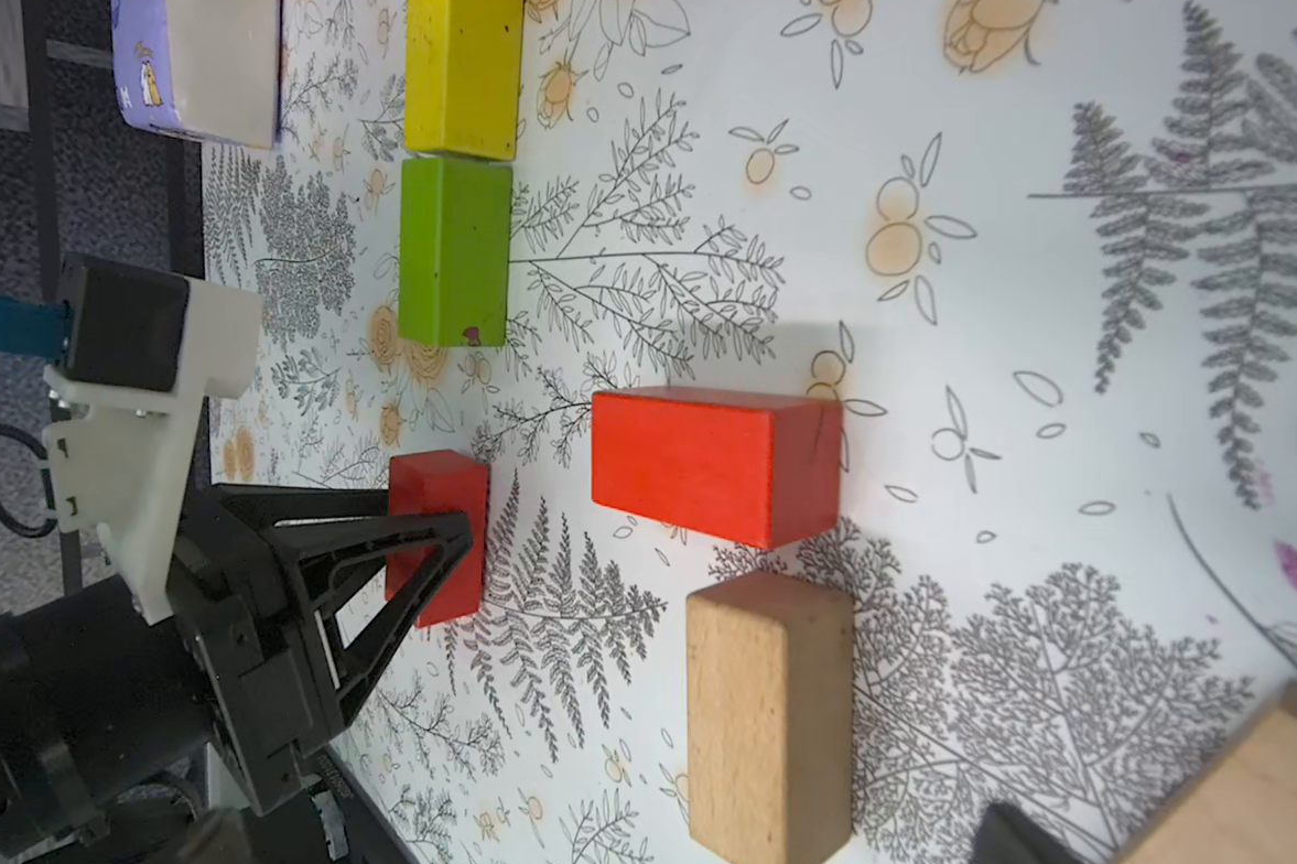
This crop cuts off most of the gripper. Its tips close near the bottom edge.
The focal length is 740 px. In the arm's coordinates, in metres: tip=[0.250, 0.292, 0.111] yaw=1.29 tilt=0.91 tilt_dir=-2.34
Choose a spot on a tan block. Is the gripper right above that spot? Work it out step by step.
Tan block: at (769, 627)
Where the gripper would land: (955, 645)
Error right in the picture ≈ -0.028 m
Error up in the picture ≈ 0.003 m
Picture right, in the arm's axes = (cos(yaw), sin(yaw)) = (cos(1.29), sin(1.29)) = (0.277, 0.961)
Picture up, in the arm's axes = (-sin(yaw), cos(yaw)) = (-0.961, 0.277)
Move = error right · picture right + error up · picture up = -0.028 · (0.277, 0.961) + 0.003 · (-0.961, 0.277) = (-0.011, -0.026) m
Target = tip + move = (0.250, 0.292) + (-0.011, -0.026) = (0.239, 0.266) m
Length of the move = √((-0.011)² + (-0.026)²) = 0.028 m
Lined up (within 0.02 m)? 0.028 ≥ 0.02, so no
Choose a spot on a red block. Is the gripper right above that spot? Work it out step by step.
Red block: at (717, 462)
Where the gripper would land: (955, 645)
Error right in the picture ≈ -0.042 m
Error up in the picture ≈ 0.036 m
Picture right, in the arm's axes = (cos(yaw), sin(yaw)) = (cos(1.29), sin(1.29)) = (0.277, 0.961)
Picture up, in the arm's axes = (-sin(yaw), cos(yaw)) = (-0.961, 0.277)
Move = error right · picture right + error up · picture up = -0.042 · (0.277, 0.961) + 0.036 · (-0.961, 0.277) = (-0.046, -0.030) m
Target = tip + move = (0.250, 0.292) + (-0.046, -0.030) = (0.204, 0.262) m
Length of the move = √((-0.046)² + (-0.030)²) = 0.055 m
Lined up (within 0.02 m)? 0.055 ≥ 0.02, so no
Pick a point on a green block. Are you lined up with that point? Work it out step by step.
Green block: at (453, 195)
Where the gripper would land: (955, 645)
Error right in the picture ≈ -0.162 m
Error up in the picture ≈ 0.109 m
Picture right, in the arm's axes = (cos(yaw), sin(yaw)) = (cos(1.29), sin(1.29)) = (0.277, 0.961)
Picture up, in the arm's axes = (-sin(yaw), cos(yaw)) = (-0.961, 0.277)
Move = error right · picture right + error up · picture up = -0.162 · (0.277, 0.961) + 0.109 · (-0.961, 0.277) = (-0.150, -0.125) m
Target = tip + move = (0.250, 0.292) + (-0.150, -0.125) = (0.100, 0.167) m
Length of the move = √((-0.150)² + (-0.125)²) = 0.195 m
Lined up (within 0.02 m)? 0.195 ≥ 0.02, so no
